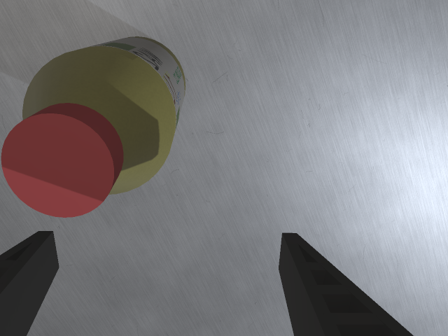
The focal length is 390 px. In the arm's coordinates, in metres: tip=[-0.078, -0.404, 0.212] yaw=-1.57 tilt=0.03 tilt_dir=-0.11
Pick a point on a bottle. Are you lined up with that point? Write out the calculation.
Bottle: pixel (94, 125)
Going straight down, the gripper lands at: (188, 123)
Gap right in the image ≈ -0.019 m
Gap up in the image ≈ 0.035 m
Image right, in the arm's axes = (cos(yaw), sin(yaw)) = (cos(-1.57), sin(-1.57)) = (0.001, -1.000)
Image up, in the arm's axes = (-sin(yaw), cos(yaw)) = (1.000, 0.001)
Move = gap right × image right + gap up × image up = -0.019 × (0.001, -1.000) + 0.035 × (1.000, 0.001) = (0.035, 0.019) m
Goal = tip + move = (-0.078, -0.404) + (0.035, 0.019) = (-0.043, -0.385) m
Distance to move = √(0.035² + 0.019²) = 0.040 m
Lined up (within 0.02 m)? 0.040 ≥ 0.02, so no
